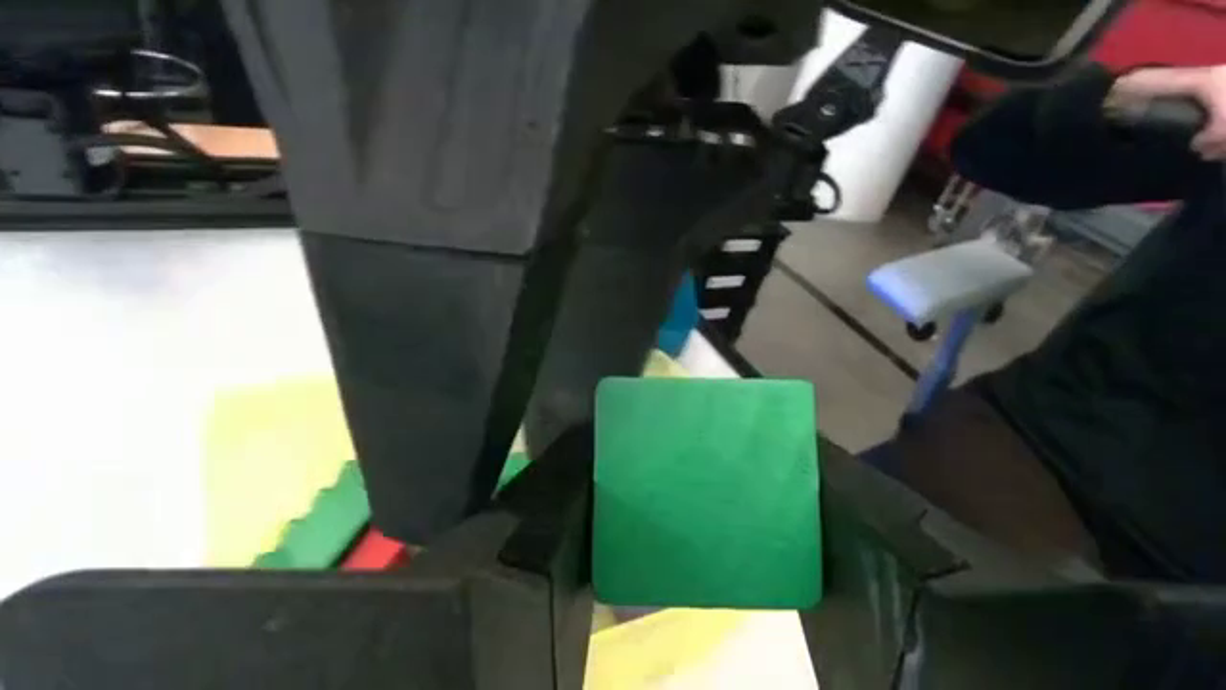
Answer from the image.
- Quick check: width of the green block located at [703, 528]? [metres] Number only.
= 0.030
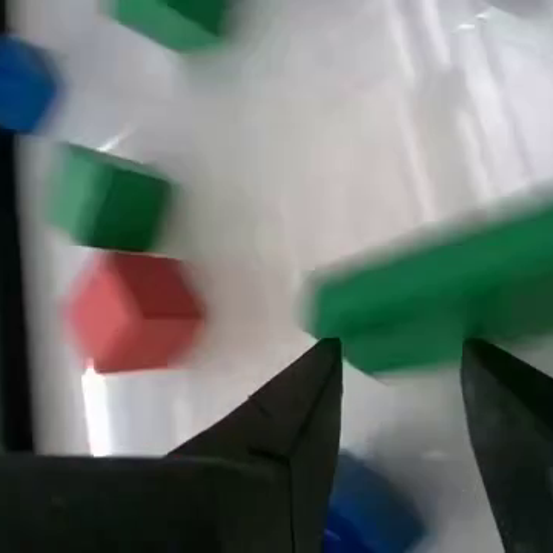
- Quick check: width of the red cube located at [132, 309]? [metres] Number only.
= 0.045
